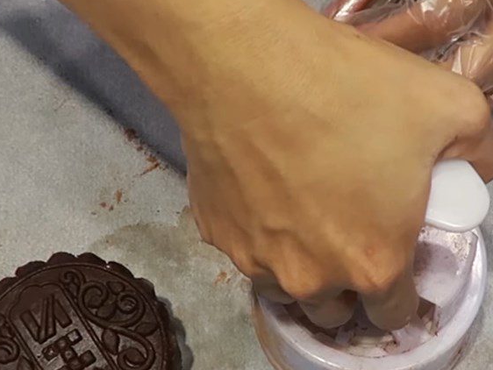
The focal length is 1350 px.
Input: Which of point (x=95, y=63) or point (x=332, y=202) is the shorter distance from the camera? Use a full sentence.
Output: Weighing point (x=95, y=63) against point (x=332, y=202) for camera distance, the nearer is point (x=332, y=202).
Input: If you measured from the camera, would point (x=309, y=273) or point (x=251, y=361) be closer? Use a full sentence.
Output: When point (x=309, y=273) and point (x=251, y=361) are compared by distance to the camera, the closer is point (x=309, y=273).
Input: Please tell me the depth of the white plastic mold handle at (x=456, y=197) as seen from the camera. No need to be exact. Use a full sentence.
Output: The white plastic mold handle at (x=456, y=197) is at a depth of 46 cm.
Input: What is the true 3D distance from point (x=309, y=273) to the white plastic mold handle at (x=456, y=197)? No need to be exact. Use a full sentence.
Output: Point (x=309, y=273) and the white plastic mold handle at (x=456, y=197) are 6 cm apart.
Input: Calculate the distance from point (x=95, y=63) to point (x=251, y=361). No need to be exact. Tell me briefly.
Output: The distance of point (x=95, y=63) from point (x=251, y=361) is about 17 cm.
